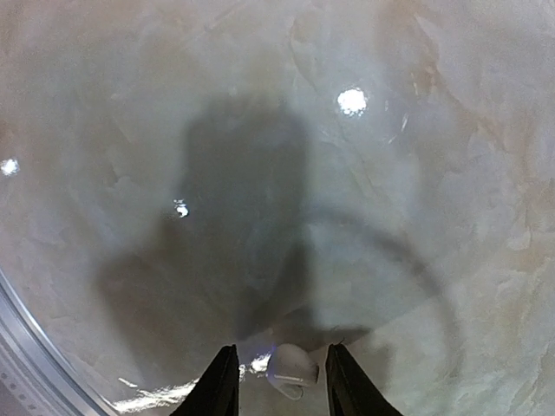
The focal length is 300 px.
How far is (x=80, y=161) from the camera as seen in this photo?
8.9 cm

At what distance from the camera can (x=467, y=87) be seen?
7.4 centimetres

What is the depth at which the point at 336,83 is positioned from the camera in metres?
0.078

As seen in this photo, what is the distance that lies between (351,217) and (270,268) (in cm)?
3.0

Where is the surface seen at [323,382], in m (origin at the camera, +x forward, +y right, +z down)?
(0.103, 0.018, 0.071)

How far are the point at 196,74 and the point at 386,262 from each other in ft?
0.272

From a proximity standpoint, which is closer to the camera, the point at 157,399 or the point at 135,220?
the point at 135,220

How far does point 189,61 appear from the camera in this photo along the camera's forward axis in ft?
0.260

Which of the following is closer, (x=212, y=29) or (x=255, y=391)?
(x=212, y=29)

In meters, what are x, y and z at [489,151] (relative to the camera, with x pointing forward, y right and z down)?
(0.078, 0.068, -0.018)

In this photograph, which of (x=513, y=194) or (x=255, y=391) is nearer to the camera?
(x=513, y=194)

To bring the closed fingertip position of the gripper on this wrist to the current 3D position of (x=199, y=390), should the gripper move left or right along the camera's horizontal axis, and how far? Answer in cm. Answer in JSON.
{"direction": "left", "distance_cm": 2.2}

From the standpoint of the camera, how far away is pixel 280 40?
0.251 ft

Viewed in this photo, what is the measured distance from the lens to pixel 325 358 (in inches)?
3.95

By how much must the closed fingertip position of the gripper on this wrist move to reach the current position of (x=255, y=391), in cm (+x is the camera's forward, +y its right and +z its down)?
(1.4, -1.1, 2.5)

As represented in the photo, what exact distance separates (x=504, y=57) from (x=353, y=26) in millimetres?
54

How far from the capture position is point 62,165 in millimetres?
90

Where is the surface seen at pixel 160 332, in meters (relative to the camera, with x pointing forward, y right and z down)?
(0.103, -0.046, 0.049)

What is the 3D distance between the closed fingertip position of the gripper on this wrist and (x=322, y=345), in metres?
0.016

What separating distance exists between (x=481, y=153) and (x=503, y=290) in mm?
55

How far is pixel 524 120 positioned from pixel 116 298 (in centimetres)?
16.5

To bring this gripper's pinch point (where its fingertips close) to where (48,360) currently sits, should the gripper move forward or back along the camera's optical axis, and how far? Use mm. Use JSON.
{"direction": "forward", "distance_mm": 26}

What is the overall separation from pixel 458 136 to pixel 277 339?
0.092m

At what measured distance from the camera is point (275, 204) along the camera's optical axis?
8.8 centimetres

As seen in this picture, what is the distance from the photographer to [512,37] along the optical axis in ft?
0.223
